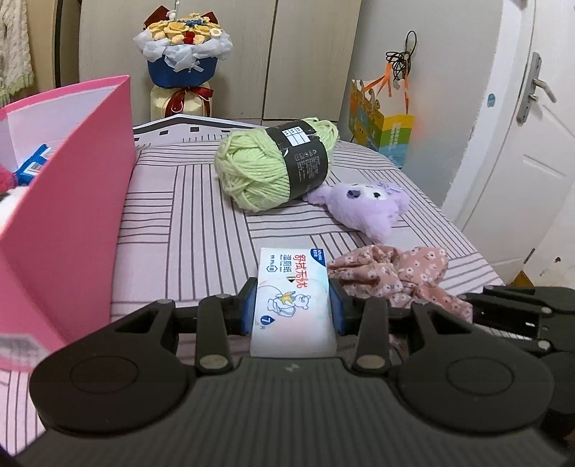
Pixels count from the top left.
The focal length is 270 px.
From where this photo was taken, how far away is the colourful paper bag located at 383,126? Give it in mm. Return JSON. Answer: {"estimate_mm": 654}
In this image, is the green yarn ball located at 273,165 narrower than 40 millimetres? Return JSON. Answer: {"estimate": false}
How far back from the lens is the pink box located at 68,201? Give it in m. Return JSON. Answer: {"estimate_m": 0.098}
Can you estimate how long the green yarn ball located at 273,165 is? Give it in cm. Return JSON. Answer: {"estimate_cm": 10.8}
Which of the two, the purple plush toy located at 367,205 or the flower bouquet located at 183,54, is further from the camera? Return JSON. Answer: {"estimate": "flower bouquet"}
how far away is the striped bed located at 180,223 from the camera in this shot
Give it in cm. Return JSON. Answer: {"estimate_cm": 22.7}
